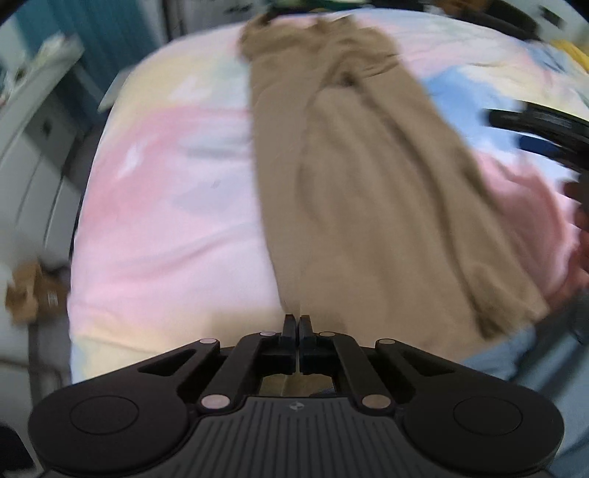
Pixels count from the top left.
Which is closer to the camera if you compare pixel (124, 65) and pixel (232, 308)?
Answer:
Pixel (232, 308)
which one is more distant the pastel bedspread located at (166, 206) or pixel (108, 70)
Answer:
Pixel (108, 70)
Give the depth of pixel (162, 72) relative to the camera. I need it in centimetres.
Answer:
43.0 cm
